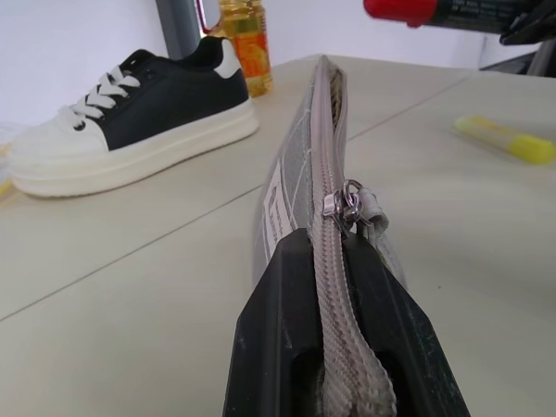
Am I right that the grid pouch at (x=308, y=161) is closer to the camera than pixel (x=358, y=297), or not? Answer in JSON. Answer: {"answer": false}
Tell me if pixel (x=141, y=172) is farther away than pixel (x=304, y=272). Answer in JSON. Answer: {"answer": true}
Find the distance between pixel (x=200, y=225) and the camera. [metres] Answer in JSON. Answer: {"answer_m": 0.288}
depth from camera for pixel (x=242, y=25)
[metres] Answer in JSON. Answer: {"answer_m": 0.528}
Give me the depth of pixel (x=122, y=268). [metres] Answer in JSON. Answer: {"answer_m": 0.252}
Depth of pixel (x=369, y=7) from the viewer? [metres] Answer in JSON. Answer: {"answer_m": 0.194}
